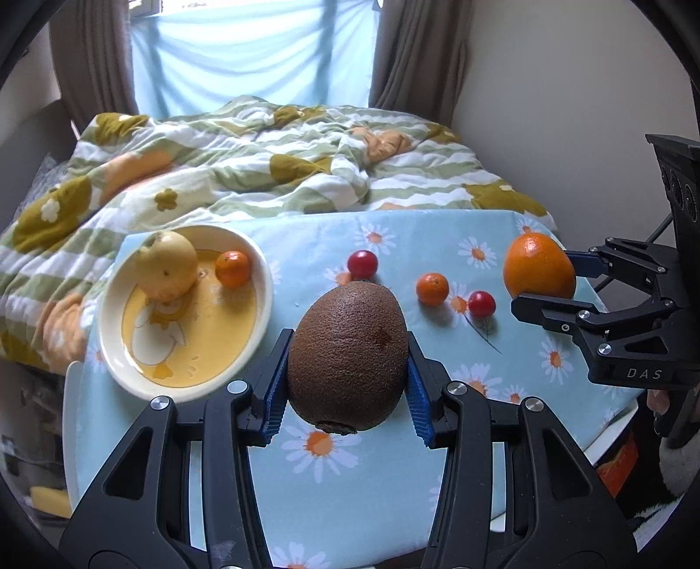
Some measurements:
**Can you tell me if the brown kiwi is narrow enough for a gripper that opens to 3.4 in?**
yes

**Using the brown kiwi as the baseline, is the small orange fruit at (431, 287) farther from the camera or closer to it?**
farther

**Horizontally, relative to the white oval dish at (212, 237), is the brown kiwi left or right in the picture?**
right

